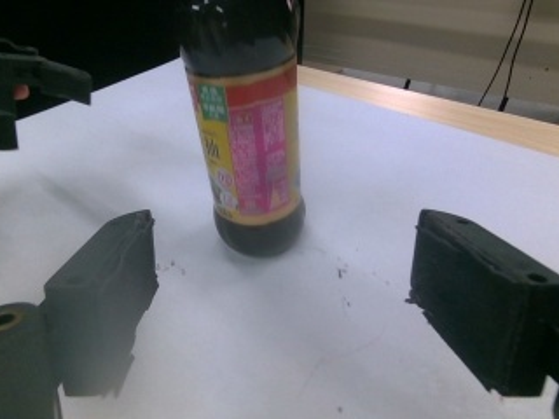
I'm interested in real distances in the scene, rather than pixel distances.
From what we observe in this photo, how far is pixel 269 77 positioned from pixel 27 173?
1.046 ft

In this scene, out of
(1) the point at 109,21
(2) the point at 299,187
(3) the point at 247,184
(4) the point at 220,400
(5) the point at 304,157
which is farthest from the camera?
(1) the point at 109,21

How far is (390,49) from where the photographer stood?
1.478 meters

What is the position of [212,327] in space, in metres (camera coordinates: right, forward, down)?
(-0.041, 0.227, 0.071)

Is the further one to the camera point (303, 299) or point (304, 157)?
point (304, 157)

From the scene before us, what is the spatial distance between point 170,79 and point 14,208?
0.983 feet

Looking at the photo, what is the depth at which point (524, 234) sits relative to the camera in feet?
0.897

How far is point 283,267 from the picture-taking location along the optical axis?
0.261 m

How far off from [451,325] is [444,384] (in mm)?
135

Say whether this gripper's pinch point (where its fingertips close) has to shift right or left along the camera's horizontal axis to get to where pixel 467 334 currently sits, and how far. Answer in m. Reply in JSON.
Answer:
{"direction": "right", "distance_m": 0.039}

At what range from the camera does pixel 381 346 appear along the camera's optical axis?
8.42 inches

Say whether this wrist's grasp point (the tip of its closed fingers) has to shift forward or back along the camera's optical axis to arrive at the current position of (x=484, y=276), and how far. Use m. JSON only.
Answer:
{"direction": "back", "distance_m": 0.038}

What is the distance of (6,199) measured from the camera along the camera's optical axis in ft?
1.120

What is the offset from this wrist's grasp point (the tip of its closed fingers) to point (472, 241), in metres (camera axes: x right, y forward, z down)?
(0.040, -0.031, 0.000)

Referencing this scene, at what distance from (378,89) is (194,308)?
40.3 cm

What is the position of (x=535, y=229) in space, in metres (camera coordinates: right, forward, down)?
(0.177, 0.277, 0.014)

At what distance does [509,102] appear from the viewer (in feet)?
5.236

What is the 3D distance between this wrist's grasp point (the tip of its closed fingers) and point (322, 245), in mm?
166

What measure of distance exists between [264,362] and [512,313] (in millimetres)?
162

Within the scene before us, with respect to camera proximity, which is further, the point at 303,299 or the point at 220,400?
the point at 303,299

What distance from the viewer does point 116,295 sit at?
0.070 metres

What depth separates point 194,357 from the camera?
21.3 cm

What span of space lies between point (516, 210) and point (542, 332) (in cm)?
25.8

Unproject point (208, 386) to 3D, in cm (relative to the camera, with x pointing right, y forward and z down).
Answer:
(-3.8, 20.0, 9.5)

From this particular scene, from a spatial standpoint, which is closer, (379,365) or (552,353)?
(552,353)

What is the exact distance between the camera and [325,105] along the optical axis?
44.3 cm

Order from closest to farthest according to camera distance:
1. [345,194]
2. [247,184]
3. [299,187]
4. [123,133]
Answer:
[247,184] < [299,187] < [345,194] < [123,133]
